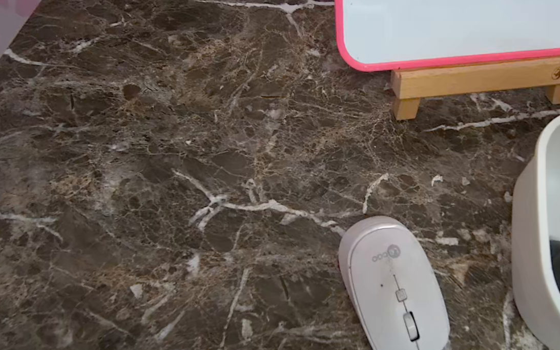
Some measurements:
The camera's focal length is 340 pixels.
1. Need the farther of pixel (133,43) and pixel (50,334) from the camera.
pixel (133,43)
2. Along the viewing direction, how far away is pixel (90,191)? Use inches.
12
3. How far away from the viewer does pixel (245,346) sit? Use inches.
9
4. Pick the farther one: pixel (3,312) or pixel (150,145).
pixel (150,145)
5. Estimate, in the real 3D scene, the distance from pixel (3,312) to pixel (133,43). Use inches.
9
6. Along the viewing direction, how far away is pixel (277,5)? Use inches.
15
